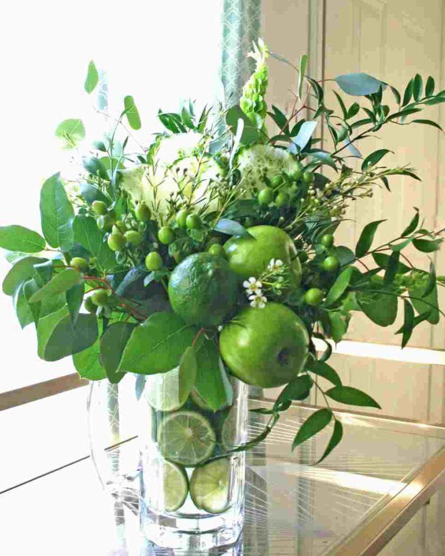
In this image, is the glass vase at column 172, row 459 over 2.2 m away from the camera? Reply YES or NO.
NO

I want to know how far the glass vase at column 172, row 459 is from the dark green leaf at column 157, row 344. [m]
0.15 m

what is distance of the green fruit at column 265, row 345 to the camera
[m]
0.94 m

What is the Euclidean distance between the green lime at column 203, row 289 and the point at column 376, row 292 in m?
0.16 m

Depth of the green lime at column 203, row 289 from the viewer in m?
0.94 m

depth from camera for the lime slice at column 186, row 438
[m]
1.05 m

Estimate the camera's range to the dark green leaf at column 157, row 344. [m]
0.95 m

